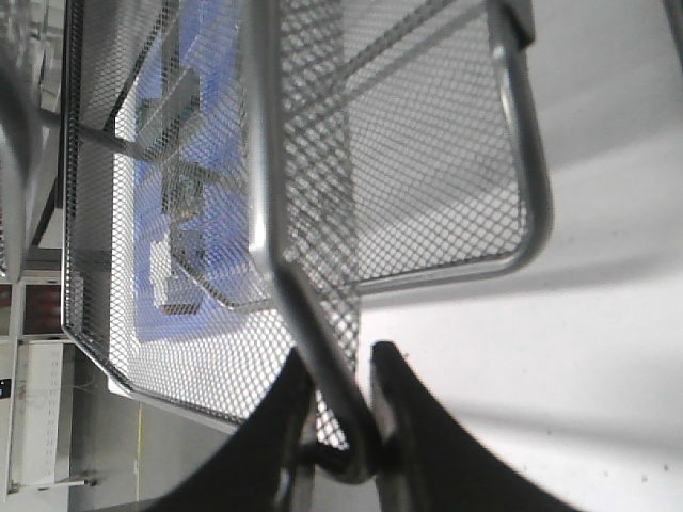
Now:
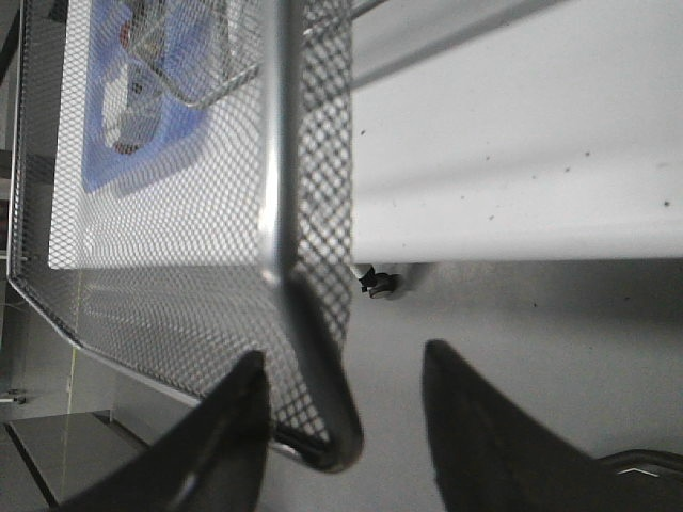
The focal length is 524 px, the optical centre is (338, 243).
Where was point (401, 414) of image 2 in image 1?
hidden
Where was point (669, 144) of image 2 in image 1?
out of view
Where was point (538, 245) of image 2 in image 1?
out of view
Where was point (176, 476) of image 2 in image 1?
on the gripper
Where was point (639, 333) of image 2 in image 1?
out of view
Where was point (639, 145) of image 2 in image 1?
out of view
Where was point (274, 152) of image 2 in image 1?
moved
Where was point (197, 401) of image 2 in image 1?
on the gripper
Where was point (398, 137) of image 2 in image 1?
[431, 374]
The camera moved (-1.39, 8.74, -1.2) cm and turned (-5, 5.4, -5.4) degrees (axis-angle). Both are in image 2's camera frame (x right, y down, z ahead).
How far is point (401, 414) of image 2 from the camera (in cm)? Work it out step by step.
Match in image 1: hidden, so can't triangulate
Depth ≈ 132.9 cm
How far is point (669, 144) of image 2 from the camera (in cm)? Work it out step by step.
Match in image 1: out of view, so can't triangulate
Depth ≈ 15.5 cm
